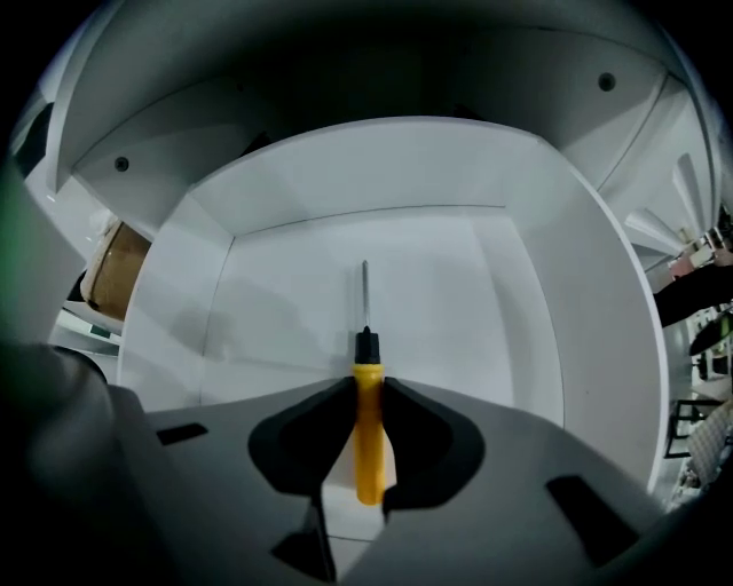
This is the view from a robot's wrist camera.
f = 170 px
* **the spot at pixel [226, 378] depth estimate:** 11.8 cm
* **the spot at pixel [431, 197] z-depth:** 13.9 cm
* **the spot at pixel [257, 193] / the spot at pixel [431, 197] distance:** 15.6 cm
* **the spot at pixel [257, 193] camera distance:** 12.6 cm
* **estimated 3D distance, the spot at pixel [525, 317] to the spot at pixel [400, 327]:** 10.1 cm
* **depth of the spot at pixel [525, 317]:** 10.7 cm
